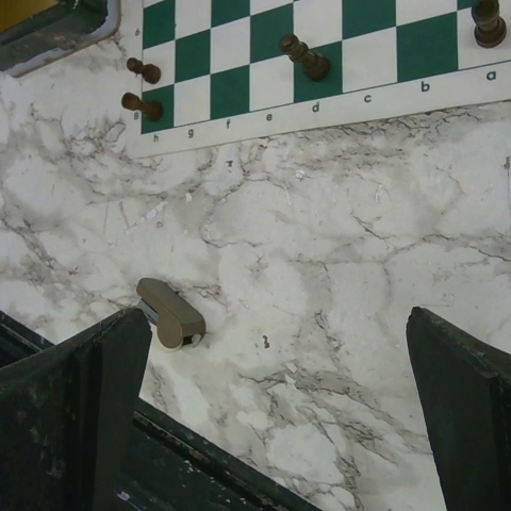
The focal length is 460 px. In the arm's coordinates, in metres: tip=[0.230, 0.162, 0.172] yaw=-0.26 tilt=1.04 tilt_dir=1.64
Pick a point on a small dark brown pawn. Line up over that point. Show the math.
Small dark brown pawn: pixel (149, 106)
Spot straight below the gripper: (406, 305)
Offset right in the picture ~ -0.200 m
Offset up in the picture ~ 0.160 m
Picture right, in the arm's axes = (cos(yaw), sin(yaw)) = (cos(-0.26), sin(-0.26)) = (0.966, -0.257)
Picture up, in the arm's axes = (-sin(yaw), cos(yaw)) = (0.257, 0.966)
Move = offset right * picture right + offset up * picture up = -0.200 * (0.966, -0.257) + 0.160 * (0.257, 0.966) = (-0.152, 0.206) m
Target = tip + move = (0.230, 0.162) + (-0.152, 0.206) = (0.078, 0.368) m
Distance to move = sqrt((-0.152)**2 + 0.206**2) = 0.256 m
Lined up before the move (within 0.02 m)? 0.256 >= 0.02, so no
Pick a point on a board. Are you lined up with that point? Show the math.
Board: pixel (413, 66)
Spot straight below the gripper: (406, 305)
Offset right in the picture ~ 0.011 m
Offset up in the picture ~ 0.148 m
Picture right, in the arm's axes = (cos(yaw), sin(yaw)) = (cos(-0.26), sin(-0.26)) = (0.966, -0.257)
Picture up, in the arm's axes = (-sin(yaw), cos(yaw)) = (0.257, 0.966)
Move = offset right * picture right + offset up * picture up = 0.011 * (0.966, -0.257) + 0.148 * (0.257, 0.966) = (0.049, 0.140) m
Target = tip + move = (0.230, 0.162) + (0.049, 0.140) = (0.279, 0.302) m
Distance to move = sqrt(0.049**2 + 0.140**2) = 0.148 m
Lined up (within 0.02 m)? 0.148 >= 0.02, so no
